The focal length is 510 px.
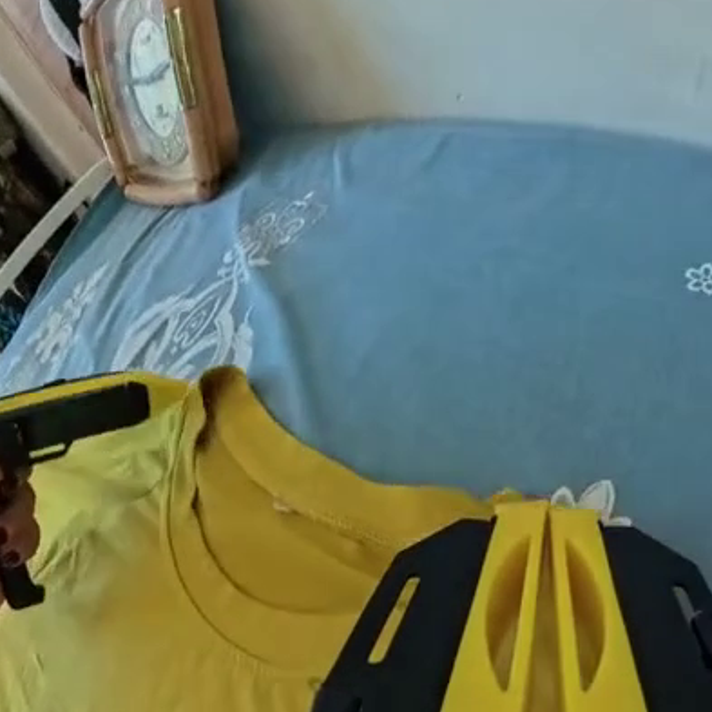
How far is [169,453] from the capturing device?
0.325 m

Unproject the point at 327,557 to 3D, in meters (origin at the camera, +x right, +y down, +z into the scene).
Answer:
(-0.016, 0.086, 0.217)

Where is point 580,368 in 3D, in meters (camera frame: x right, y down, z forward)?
(0.100, 0.002, 0.217)

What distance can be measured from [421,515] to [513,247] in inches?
6.87

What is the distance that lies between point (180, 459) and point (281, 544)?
4.34 inches

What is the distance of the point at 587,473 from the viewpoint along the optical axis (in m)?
0.183

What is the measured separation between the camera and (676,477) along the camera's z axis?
0.532ft

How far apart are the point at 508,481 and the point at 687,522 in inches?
3.00

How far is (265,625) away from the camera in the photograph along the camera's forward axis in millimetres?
215

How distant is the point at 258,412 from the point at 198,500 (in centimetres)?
6.1

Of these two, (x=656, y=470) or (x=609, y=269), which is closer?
(x=656, y=470)

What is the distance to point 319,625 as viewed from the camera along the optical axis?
0.654 ft

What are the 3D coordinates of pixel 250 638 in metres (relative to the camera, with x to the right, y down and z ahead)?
(-0.057, 0.124, 0.216)

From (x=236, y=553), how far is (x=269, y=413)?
0.276 ft

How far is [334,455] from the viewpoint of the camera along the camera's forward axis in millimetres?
259

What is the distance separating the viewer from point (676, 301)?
0.215 m

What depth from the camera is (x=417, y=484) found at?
223 mm

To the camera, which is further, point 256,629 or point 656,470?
point 256,629

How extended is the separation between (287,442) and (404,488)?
89 mm

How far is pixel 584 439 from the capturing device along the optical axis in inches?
7.64
